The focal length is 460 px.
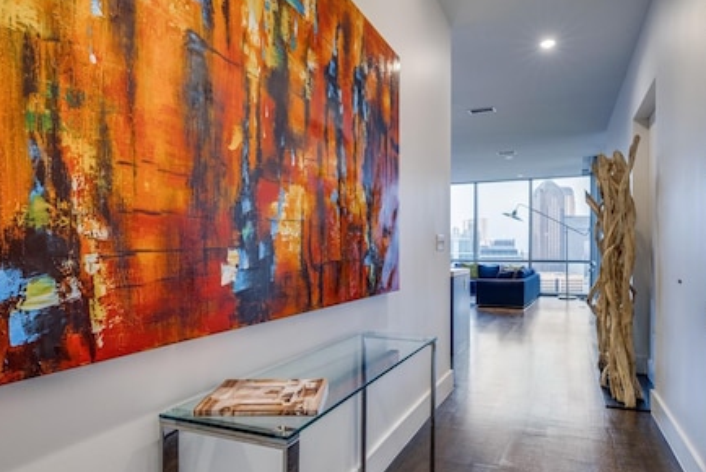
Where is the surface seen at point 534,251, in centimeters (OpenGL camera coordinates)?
(444, -39, -1106)

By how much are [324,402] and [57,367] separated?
1.89 feet

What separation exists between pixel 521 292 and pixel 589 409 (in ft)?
17.2

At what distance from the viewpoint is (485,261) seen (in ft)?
38.2

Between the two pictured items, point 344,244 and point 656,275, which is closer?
point 344,244

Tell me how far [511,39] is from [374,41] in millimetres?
2338

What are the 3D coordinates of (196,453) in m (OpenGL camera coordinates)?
(-0.39, -0.54, -1.16)

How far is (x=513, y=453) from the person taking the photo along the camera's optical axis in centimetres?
244

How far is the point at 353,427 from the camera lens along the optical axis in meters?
1.97

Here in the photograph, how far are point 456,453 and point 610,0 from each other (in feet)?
10.7

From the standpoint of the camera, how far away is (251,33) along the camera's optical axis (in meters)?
1.30

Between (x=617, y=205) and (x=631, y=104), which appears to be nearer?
(x=617, y=205)

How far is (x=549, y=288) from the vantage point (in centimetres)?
1072

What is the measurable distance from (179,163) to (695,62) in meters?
2.42

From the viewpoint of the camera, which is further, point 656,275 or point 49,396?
point 656,275

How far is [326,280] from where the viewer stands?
1.69 meters

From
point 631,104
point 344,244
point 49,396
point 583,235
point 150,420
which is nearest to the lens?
point 49,396

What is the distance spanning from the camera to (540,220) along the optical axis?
35.9ft

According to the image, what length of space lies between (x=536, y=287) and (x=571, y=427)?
287 inches

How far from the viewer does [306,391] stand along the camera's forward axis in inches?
46.8

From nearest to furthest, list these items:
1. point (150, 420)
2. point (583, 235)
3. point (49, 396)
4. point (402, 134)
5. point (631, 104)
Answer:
1. point (49, 396)
2. point (150, 420)
3. point (402, 134)
4. point (631, 104)
5. point (583, 235)

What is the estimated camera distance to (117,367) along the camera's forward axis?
961 mm

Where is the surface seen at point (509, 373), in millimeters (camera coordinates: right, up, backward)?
(1402, -1227, -4002)
